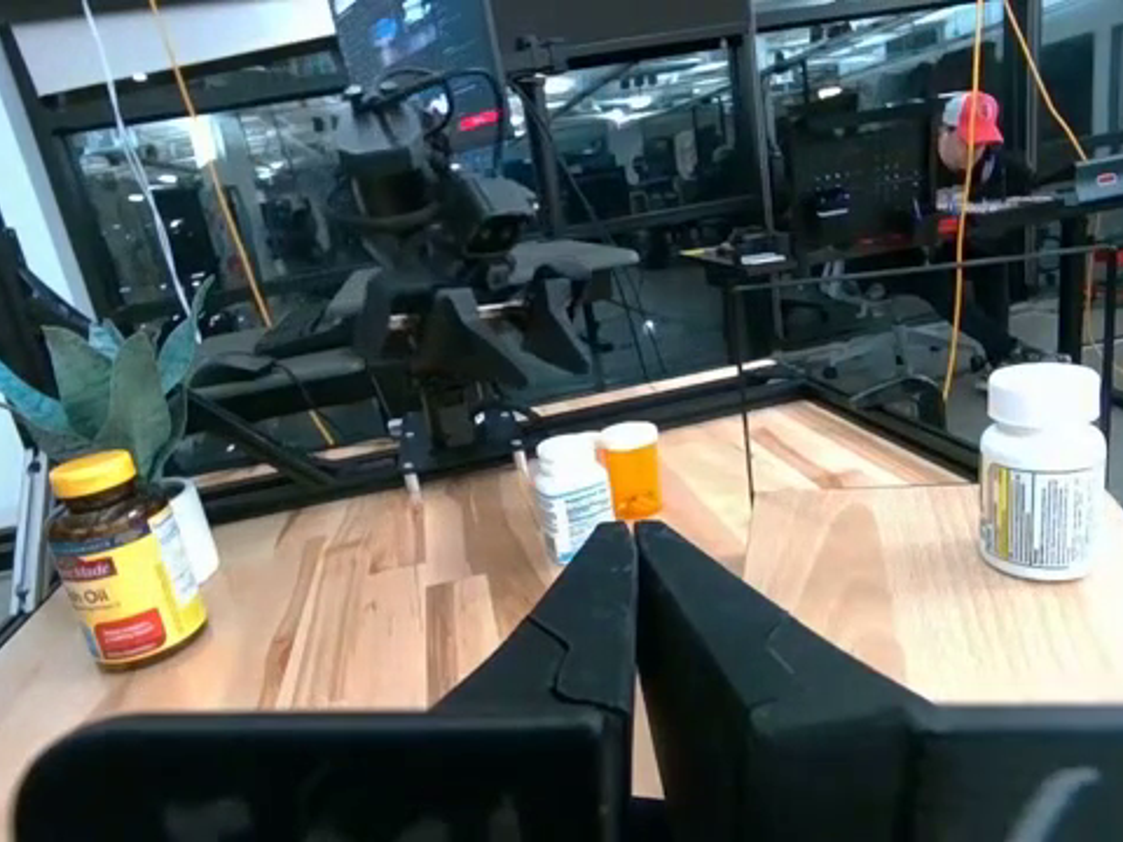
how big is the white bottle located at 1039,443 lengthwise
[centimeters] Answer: 9.9
